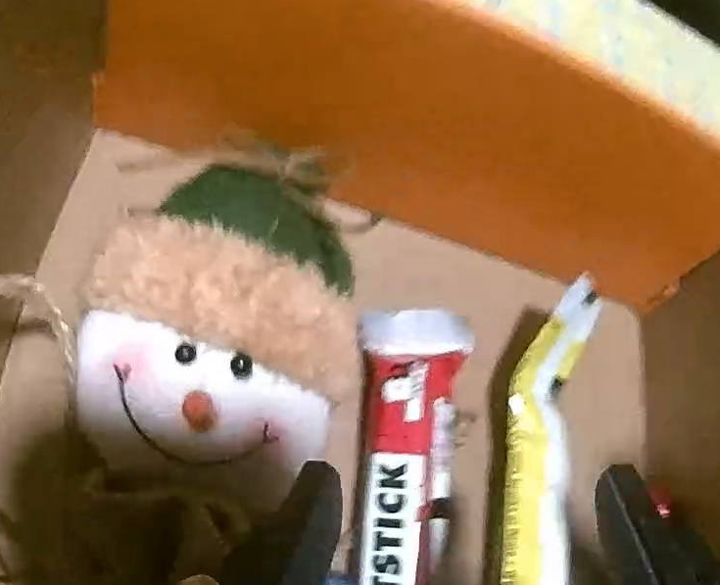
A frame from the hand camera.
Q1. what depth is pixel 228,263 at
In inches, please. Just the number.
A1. 5.8

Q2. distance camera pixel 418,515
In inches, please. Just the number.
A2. 6.2

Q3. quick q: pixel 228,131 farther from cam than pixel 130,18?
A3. yes

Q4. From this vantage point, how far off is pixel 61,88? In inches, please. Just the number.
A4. 5.9

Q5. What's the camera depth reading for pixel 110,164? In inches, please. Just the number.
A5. 7.6

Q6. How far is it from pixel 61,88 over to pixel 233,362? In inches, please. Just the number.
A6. 3.6

